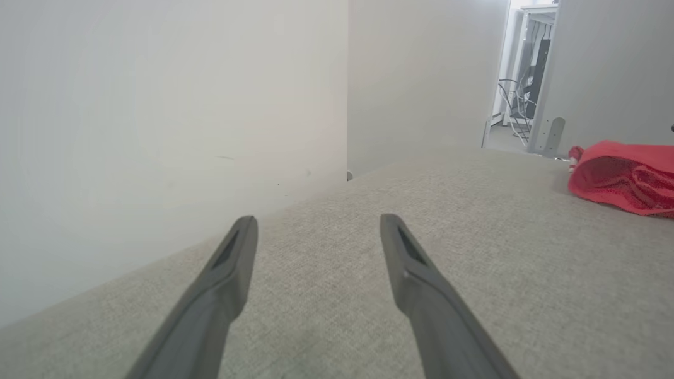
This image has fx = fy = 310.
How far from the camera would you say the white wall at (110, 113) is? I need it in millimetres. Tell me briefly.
Depth: 281 millimeters.
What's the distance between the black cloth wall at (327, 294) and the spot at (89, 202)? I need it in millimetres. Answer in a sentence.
The camera can't see the black cloth wall from here.
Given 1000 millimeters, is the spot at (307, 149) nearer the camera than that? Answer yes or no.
Yes
